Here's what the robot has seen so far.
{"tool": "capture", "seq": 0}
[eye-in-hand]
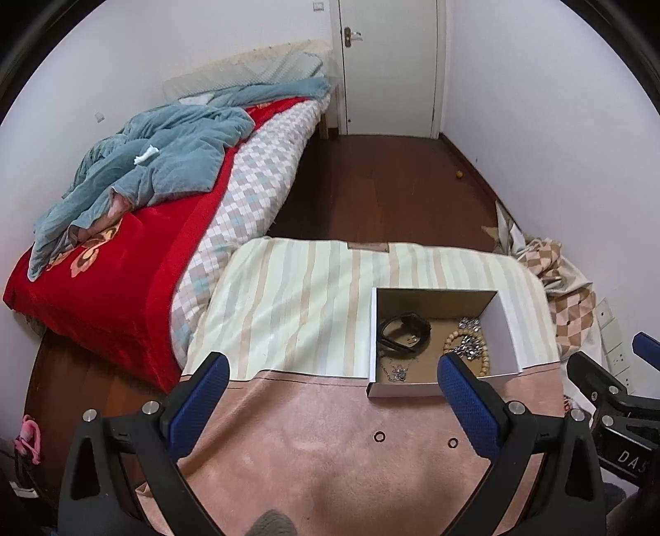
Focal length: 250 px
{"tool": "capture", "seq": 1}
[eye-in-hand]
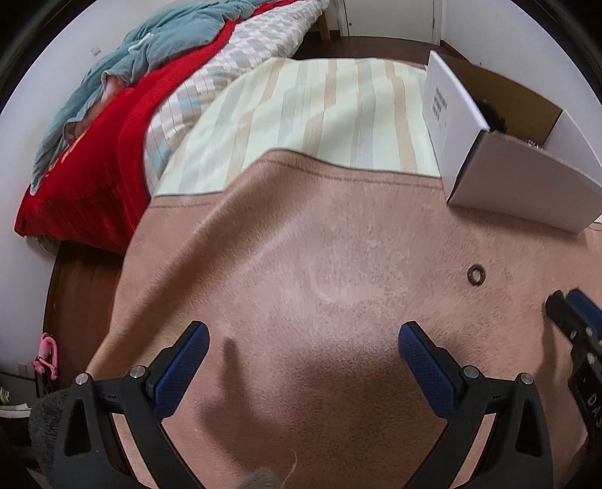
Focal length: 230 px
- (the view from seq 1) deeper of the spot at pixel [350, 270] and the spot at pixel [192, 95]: spot at pixel [192, 95]
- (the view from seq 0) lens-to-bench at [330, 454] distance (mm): 240
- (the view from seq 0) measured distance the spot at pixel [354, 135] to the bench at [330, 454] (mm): 2288
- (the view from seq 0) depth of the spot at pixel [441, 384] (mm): 104
